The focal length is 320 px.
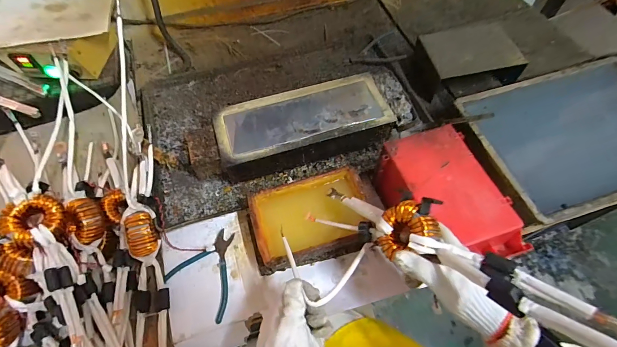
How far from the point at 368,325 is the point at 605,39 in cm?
137.6

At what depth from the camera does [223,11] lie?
0.93m

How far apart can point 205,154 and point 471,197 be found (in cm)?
46.4

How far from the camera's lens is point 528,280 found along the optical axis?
12.65 inches

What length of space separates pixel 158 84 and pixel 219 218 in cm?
40.6

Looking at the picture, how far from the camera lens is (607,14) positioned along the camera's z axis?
1089 millimetres

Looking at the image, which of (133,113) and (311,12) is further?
(311,12)

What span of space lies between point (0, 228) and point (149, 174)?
211mm

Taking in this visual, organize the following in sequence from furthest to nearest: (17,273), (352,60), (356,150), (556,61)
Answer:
(556,61)
(352,60)
(356,150)
(17,273)

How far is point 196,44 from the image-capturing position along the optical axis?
0.88m

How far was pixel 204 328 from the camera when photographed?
1.676 feet

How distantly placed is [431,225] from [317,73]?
0.53 m

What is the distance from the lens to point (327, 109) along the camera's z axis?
0.63 meters

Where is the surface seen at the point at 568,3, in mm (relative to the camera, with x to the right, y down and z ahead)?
(1018, -668, 1235)

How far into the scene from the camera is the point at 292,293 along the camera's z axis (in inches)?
15.64

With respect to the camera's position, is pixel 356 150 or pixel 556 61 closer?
pixel 356 150

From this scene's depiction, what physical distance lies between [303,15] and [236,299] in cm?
80.4

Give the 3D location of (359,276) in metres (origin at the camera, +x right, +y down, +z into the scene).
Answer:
(0.090, 0.181, 0.554)

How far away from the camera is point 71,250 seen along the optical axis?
514 mm

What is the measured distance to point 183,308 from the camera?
1.721ft

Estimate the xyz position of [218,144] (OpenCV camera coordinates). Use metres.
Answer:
(-0.168, -0.055, 0.591)

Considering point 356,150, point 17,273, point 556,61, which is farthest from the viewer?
point 556,61

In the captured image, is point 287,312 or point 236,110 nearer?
point 287,312
